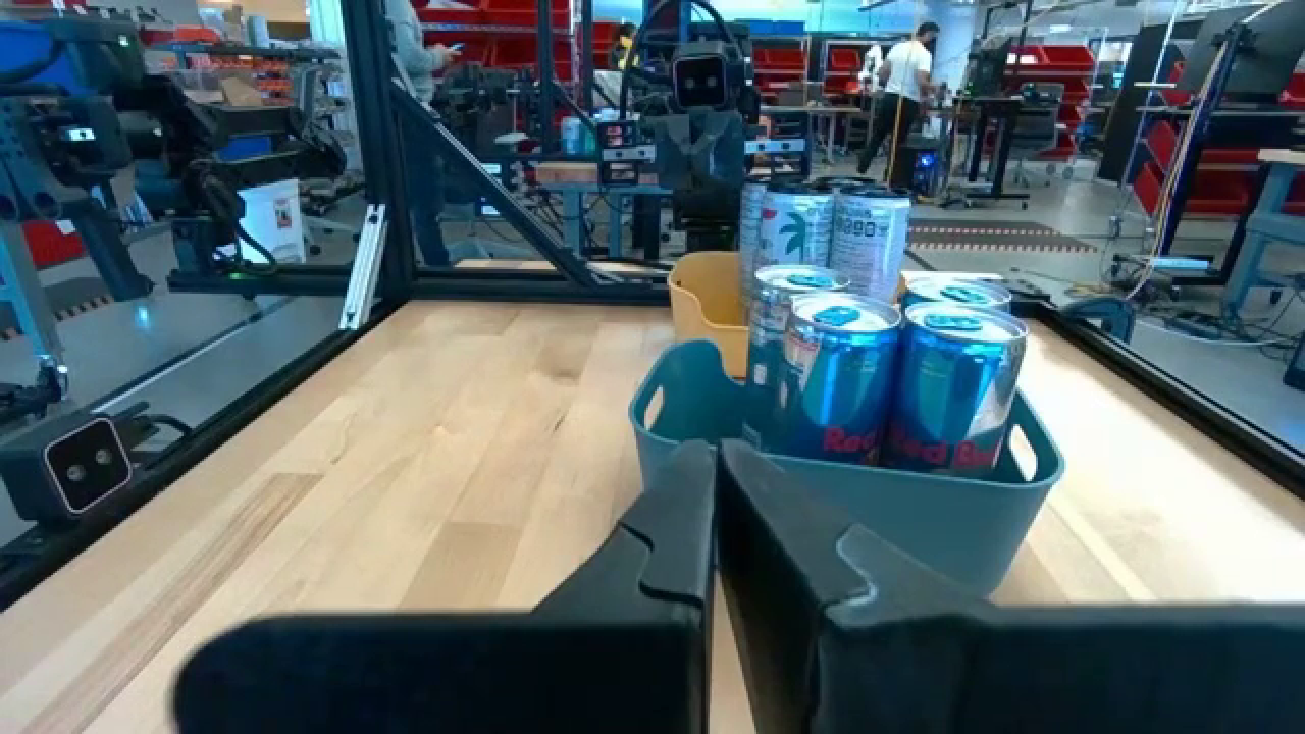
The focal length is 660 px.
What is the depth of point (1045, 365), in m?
0.613
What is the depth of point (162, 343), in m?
2.656
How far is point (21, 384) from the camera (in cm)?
230.0
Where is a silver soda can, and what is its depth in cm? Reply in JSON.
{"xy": [871, 211], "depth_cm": 49.8}
